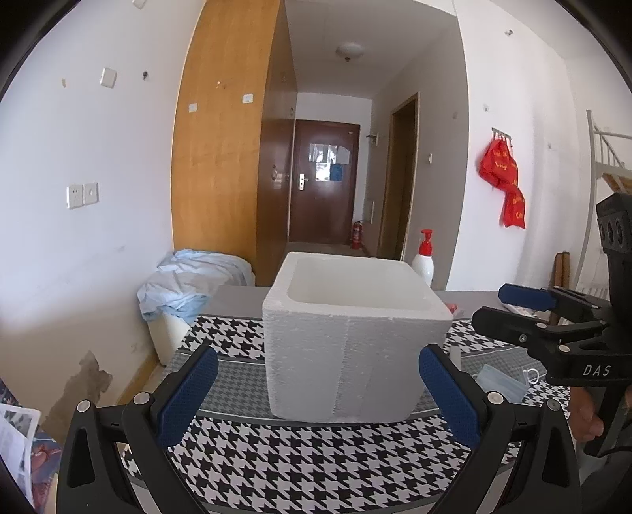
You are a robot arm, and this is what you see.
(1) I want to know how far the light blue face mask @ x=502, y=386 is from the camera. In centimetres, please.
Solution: 26.4 cm
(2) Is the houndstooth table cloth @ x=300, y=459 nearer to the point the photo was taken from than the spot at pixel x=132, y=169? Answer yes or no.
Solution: Yes
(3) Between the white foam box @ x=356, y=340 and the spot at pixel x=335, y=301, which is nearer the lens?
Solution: The white foam box @ x=356, y=340
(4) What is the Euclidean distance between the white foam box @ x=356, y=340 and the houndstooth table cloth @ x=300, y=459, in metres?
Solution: 0.154 m
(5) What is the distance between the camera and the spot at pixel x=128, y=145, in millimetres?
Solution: 779 mm
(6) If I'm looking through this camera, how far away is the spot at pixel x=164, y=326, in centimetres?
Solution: 106.1 cm
